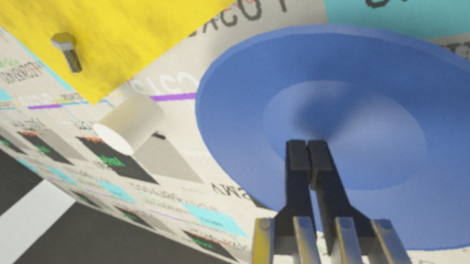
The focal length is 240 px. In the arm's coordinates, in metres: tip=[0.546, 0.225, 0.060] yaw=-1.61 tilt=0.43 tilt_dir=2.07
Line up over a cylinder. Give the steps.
Cylinder: at (131, 123)
Where the gripper would land: (310, 135)
Offset right in the picture ≈ -0.132 m
Offset up in the picture ≈ -0.022 m (measured in the arm's xy plane; from this camera angle, the point appears above the landing spot)
Picture right, in the arm's axes = (cos(yaw), sin(yaw)) = (cos(-1.61), sin(-1.61)) = (-0.039, -0.999)
Picture up, in the arm's axes = (-sin(yaw), cos(yaw)) = (0.999, -0.039)
Move = offset right × picture right + offset up × picture up = -0.132 × (-0.039, -0.999) + (-0.022) × (0.999, -0.039) = (-0.017, 0.133) m
Target = tip + move = (0.546, 0.225) + (-0.017, 0.133) = (0.529, 0.358) m
Distance to move = √((-0.017)² + 0.133²) = 0.134 m
Lined up before the move (within 0.02 m)? 0.134 ≥ 0.02, so no
